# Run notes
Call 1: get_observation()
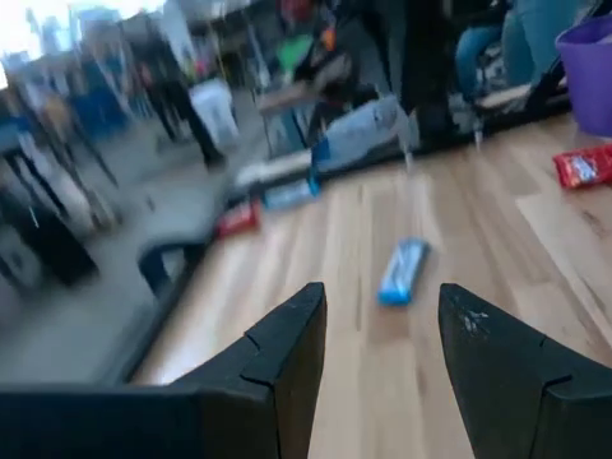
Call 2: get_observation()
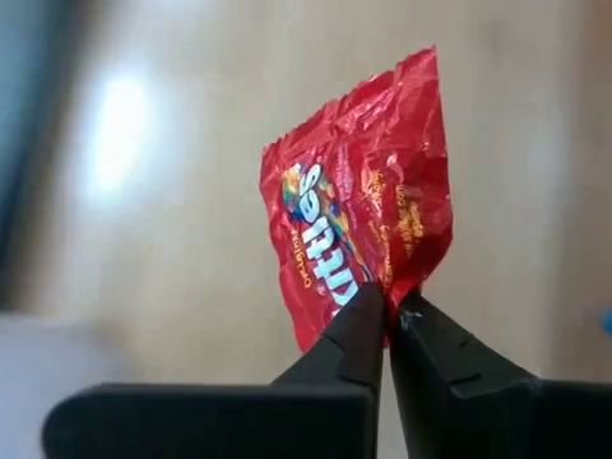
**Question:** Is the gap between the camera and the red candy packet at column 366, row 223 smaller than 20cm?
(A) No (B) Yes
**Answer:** (B)

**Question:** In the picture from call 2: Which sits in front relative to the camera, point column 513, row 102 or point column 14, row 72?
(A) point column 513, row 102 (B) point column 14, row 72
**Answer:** (A)

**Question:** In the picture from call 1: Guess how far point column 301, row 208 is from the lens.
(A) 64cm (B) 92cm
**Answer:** (A)

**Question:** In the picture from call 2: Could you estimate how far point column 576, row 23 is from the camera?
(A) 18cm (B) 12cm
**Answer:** (A)

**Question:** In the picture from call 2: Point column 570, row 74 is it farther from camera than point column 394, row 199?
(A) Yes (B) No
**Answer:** (A)

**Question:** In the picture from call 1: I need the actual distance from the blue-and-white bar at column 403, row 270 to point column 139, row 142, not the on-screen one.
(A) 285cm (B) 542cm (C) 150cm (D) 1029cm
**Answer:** (B)

